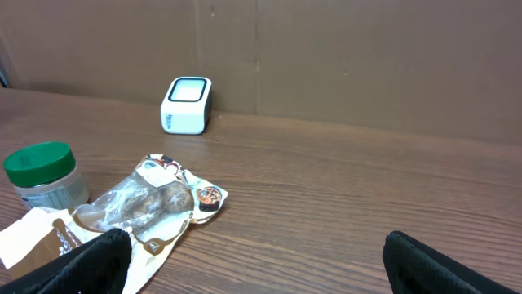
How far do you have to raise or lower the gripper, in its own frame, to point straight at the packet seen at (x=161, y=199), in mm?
125 millimetres down
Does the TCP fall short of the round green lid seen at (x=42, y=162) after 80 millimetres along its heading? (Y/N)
Y
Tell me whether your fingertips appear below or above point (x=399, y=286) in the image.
above
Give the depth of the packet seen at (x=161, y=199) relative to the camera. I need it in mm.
approx. 327 millimetres
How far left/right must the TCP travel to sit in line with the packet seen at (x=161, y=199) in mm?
121 millimetres left
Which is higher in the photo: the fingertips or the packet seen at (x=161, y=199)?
the packet seen at (x=161, y=199)
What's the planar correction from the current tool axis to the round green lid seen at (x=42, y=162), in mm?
249 millimetres left / 71 millimetres down
